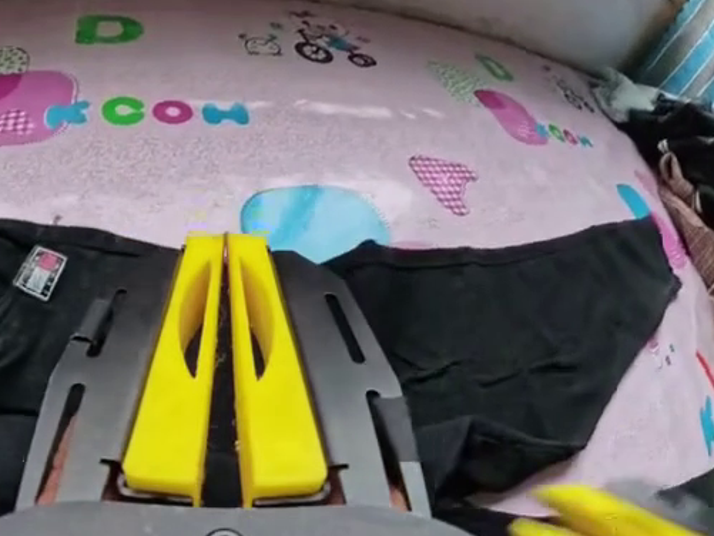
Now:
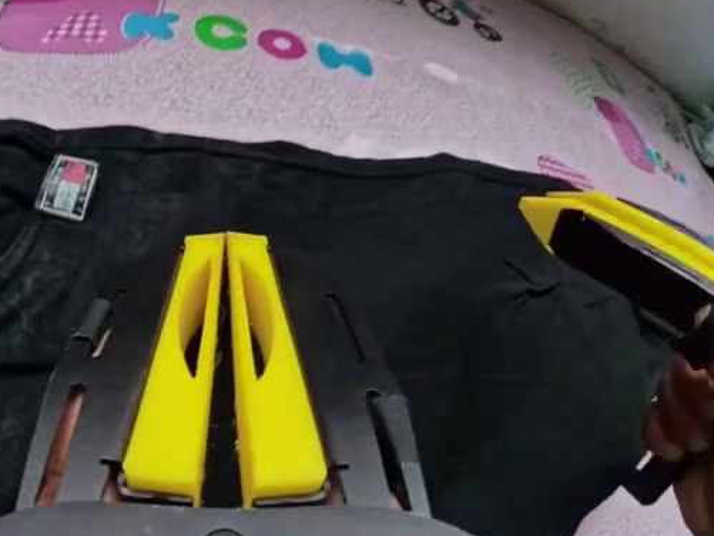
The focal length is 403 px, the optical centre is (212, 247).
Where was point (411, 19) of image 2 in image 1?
[287, 65]
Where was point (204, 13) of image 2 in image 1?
[109, 96]
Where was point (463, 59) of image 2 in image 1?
[336, 90]
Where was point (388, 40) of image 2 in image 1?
[265, 89]
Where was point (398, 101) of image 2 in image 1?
[272, 140]
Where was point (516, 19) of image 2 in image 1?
[394, 39]
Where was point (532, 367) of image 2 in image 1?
[412, 329]
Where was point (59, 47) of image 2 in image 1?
out of view
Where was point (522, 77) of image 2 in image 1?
[395, 93]
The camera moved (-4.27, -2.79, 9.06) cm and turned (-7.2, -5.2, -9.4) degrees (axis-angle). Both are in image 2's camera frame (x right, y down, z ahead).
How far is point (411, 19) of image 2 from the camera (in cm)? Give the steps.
In image 1: (287, 65)
Lens distortion: too large to triangulate
Depth ≈ 43.6 cm
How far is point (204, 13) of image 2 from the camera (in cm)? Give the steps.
In image 1: (109, 96)
Lens distortion: too large to triangulate
Depth ≈ 37.0 cm
